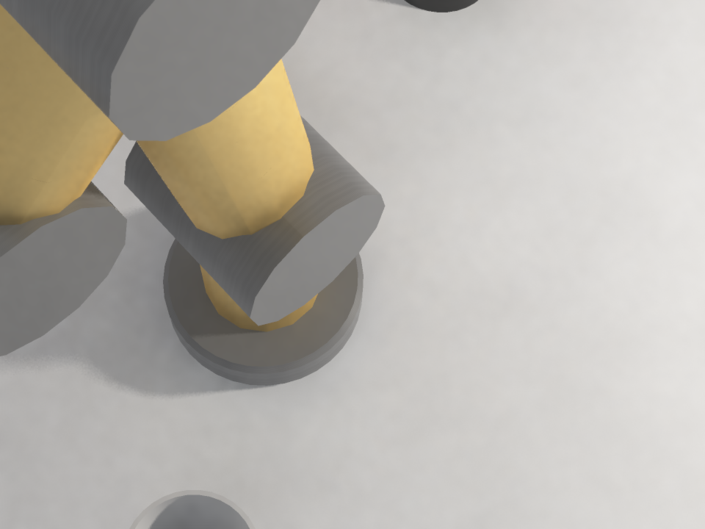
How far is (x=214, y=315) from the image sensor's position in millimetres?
875

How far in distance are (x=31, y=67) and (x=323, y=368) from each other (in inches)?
17.63

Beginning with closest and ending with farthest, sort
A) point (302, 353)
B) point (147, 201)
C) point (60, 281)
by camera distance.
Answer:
point (60, 281) → point (147, 201) → point (302, 353)

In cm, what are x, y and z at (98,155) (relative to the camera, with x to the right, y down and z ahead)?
(-11.2, -4.8, 55.3)

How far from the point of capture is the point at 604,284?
3.047ft

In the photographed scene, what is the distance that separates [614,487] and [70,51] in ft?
1.840

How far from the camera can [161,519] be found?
78.8cm

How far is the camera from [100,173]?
0.953m

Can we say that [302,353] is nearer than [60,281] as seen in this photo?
No

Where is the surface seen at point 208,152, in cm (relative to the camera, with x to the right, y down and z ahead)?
(-6.7, -5.2, 58.6)

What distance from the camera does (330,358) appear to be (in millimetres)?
893

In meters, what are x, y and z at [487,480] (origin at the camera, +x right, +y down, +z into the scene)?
(0.094, 0.150, 0.871)

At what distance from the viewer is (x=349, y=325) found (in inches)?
34.59

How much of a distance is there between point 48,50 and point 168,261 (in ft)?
1.449

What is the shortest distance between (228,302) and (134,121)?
0.380 metres

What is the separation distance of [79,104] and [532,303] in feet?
1.607

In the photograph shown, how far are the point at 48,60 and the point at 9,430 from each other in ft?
1.487

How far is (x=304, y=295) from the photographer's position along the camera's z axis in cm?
78.0

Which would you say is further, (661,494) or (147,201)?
(661,494)

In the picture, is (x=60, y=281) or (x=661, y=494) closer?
(x=60, y=281)

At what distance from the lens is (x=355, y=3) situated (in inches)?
40.05

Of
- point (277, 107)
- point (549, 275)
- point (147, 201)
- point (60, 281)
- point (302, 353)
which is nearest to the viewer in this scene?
point (277, 107)

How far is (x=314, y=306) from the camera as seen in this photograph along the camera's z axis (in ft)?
2.884
